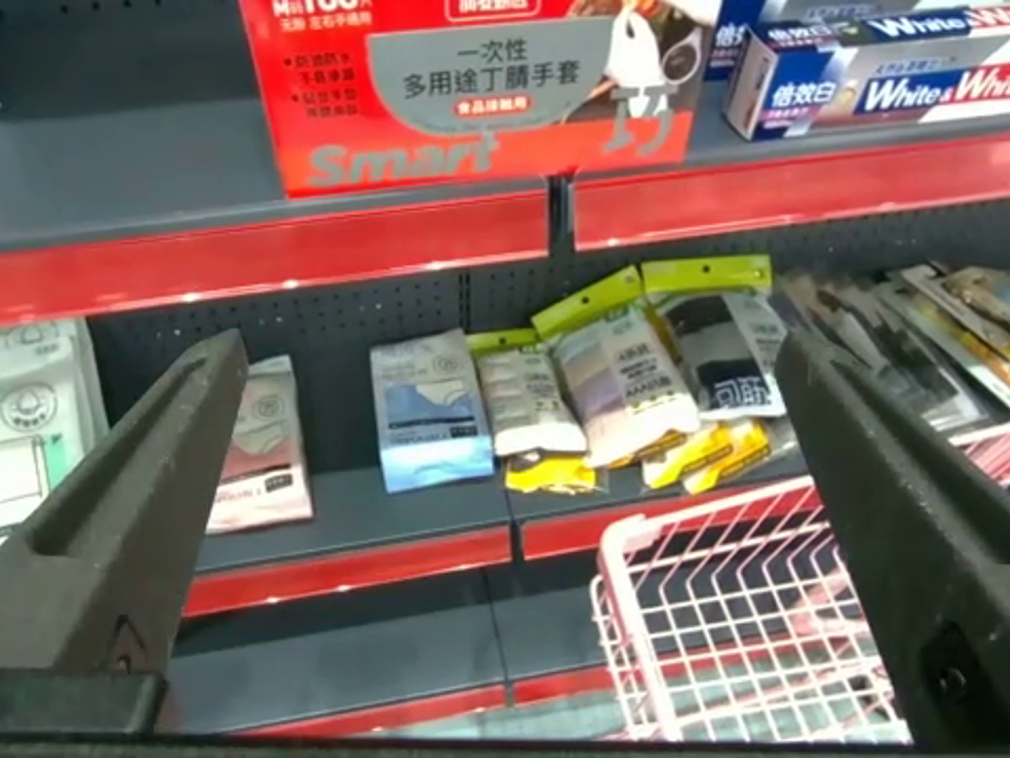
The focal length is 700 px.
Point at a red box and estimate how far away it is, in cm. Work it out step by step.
Pixel: (426, 91)
Edges: (264, 97), (697, 97)
Span in the image = 697 - 264 = 433 px
Real span ≈ 22.5 cm
Depth = focal length * real span / span in the image = 700 * 22.5 / 433 = 36.4 cm
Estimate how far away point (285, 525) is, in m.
0.716
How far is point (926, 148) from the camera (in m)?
0.431
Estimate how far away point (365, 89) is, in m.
0.343
